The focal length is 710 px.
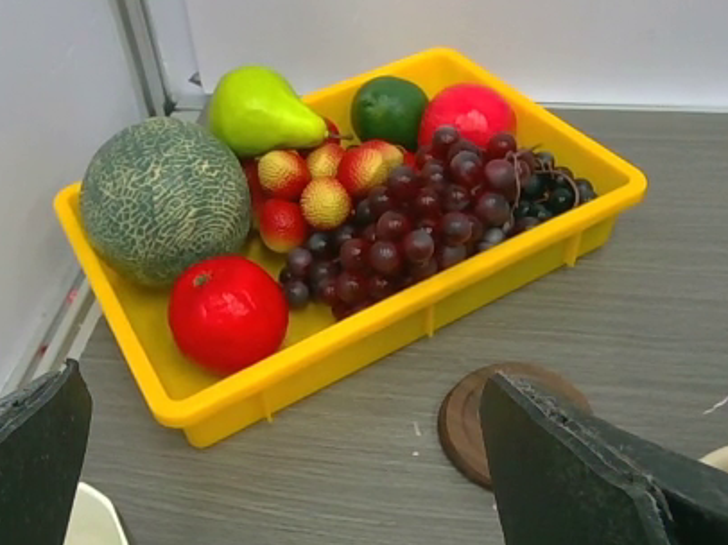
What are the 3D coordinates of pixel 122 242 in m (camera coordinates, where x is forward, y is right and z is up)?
(0.451, -0.158, 0.019)

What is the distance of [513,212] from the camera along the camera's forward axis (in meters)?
0.503

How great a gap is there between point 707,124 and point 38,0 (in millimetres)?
577

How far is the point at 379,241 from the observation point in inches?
17.52

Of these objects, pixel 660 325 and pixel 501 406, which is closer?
pixel 501 406

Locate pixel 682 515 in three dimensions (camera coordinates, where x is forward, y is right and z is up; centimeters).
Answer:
(7.7, 3.4, -2.6)

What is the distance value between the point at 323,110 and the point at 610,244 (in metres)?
0.255

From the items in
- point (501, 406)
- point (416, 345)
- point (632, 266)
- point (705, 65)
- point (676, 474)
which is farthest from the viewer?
point (705, 65)

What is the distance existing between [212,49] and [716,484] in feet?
2.326

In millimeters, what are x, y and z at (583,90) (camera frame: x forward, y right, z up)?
(703, 209, 174)

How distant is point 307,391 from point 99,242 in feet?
0.562

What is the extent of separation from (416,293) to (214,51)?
1.362 feet

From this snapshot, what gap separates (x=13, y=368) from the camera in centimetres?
52.0

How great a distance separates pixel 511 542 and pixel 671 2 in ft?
2.052

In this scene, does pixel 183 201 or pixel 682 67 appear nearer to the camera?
pixel 183 201

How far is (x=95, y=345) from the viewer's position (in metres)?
0.495

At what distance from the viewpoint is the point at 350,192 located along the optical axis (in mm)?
502

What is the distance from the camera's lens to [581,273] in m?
0.529

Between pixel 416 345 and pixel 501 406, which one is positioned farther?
pixel 416 345

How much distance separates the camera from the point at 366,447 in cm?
43.0

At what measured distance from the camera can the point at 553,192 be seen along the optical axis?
51.6cm

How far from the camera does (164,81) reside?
74.1cm

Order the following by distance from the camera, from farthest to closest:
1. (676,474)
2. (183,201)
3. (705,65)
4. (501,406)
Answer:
(705,65) > (183,201) > (501,406) > (676,474)
